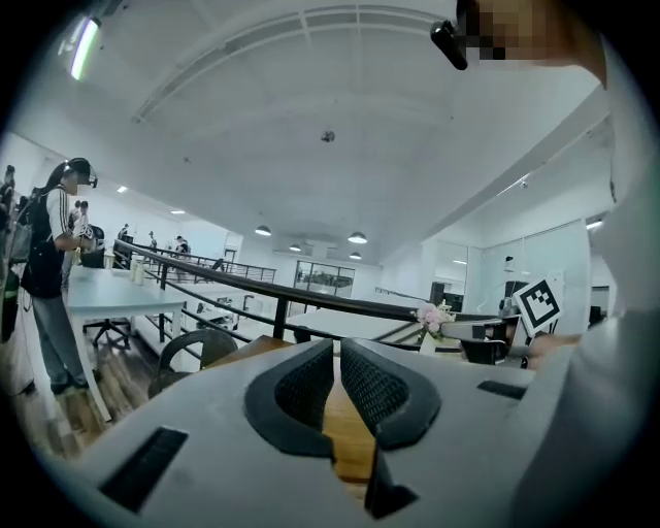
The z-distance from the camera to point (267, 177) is 353.6 cm.
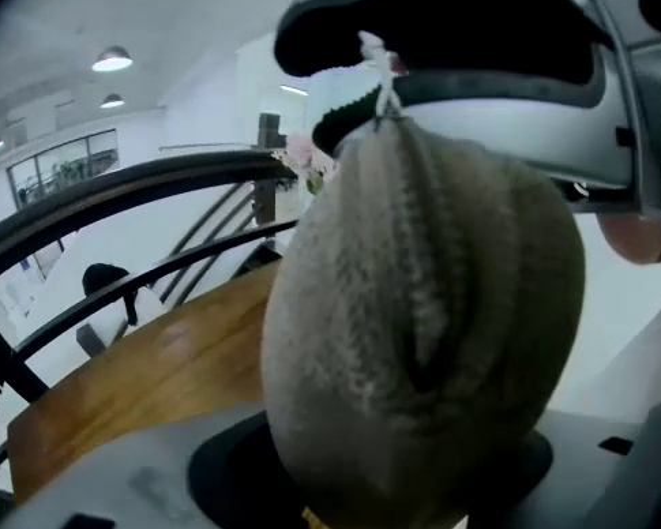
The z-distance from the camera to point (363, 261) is 6.9 cm.
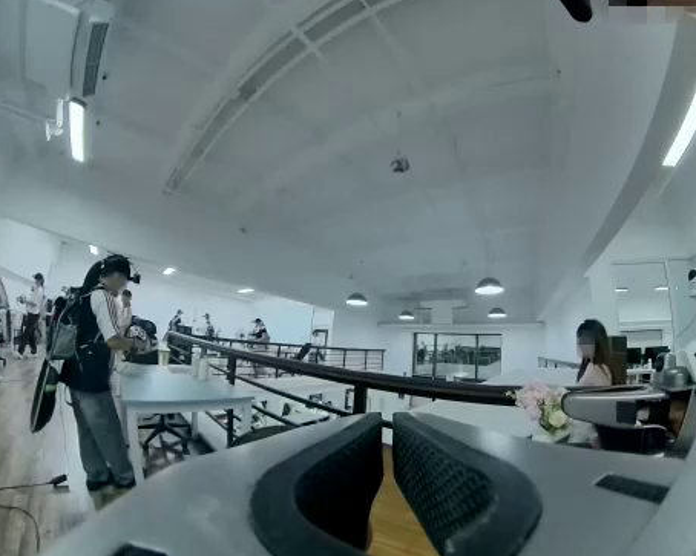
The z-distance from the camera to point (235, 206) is 403.0 cm.
